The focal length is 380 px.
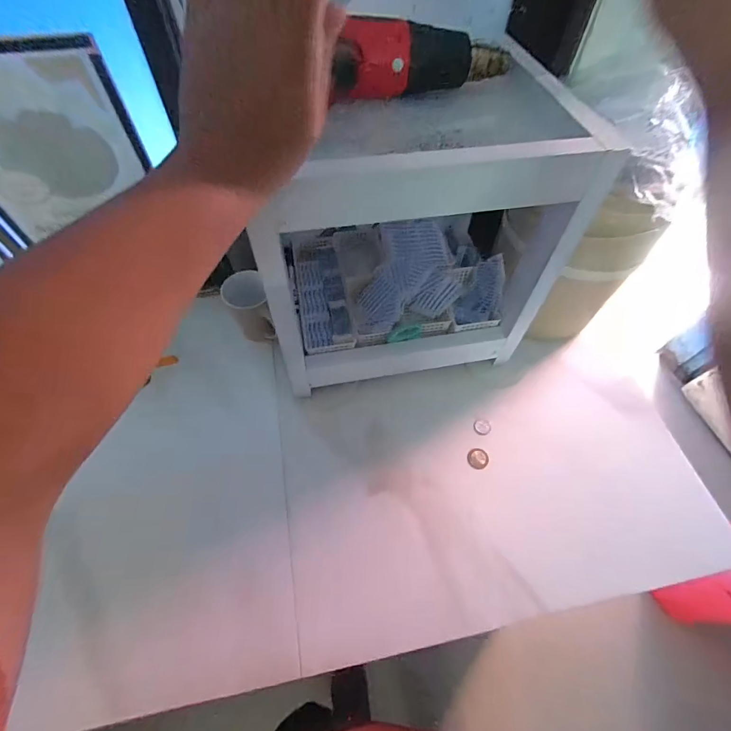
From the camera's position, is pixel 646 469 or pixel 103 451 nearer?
pixel 646 469

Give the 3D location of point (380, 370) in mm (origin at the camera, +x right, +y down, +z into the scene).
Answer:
(23, 8, 583)

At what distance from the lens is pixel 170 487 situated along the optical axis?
54.3 centimetres

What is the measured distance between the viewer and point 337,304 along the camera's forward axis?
58.6 cm

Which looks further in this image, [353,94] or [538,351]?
[538,351]

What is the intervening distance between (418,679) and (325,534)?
83.4 cm

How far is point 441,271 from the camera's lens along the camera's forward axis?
62.0 cm

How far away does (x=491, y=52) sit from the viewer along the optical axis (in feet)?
1.408

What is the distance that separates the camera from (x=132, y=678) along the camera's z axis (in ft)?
1.451

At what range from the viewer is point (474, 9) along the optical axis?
1.586 feet

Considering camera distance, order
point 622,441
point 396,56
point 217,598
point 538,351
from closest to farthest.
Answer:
1. point 396,56
2. point 622,441
3. point 217,598
4. point 538,351

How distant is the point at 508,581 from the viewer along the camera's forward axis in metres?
0.474

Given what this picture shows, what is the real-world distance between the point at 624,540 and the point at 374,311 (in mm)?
426

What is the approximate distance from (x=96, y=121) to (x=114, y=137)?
0.077ft

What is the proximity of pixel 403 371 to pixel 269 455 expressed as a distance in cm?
26.4

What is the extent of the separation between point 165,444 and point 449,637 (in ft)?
1.468

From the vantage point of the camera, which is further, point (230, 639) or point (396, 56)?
point (230, 639)

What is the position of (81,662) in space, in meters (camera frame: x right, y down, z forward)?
(-0.317, 0.331, 0.425)

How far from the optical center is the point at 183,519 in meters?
0.541

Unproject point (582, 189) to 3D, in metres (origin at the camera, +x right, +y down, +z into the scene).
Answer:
(0.214, -0.174, 0.376)

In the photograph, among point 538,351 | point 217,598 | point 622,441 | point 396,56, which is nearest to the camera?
point 396,56

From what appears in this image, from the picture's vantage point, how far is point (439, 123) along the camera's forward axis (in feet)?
1.407

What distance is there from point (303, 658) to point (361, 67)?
662 mm
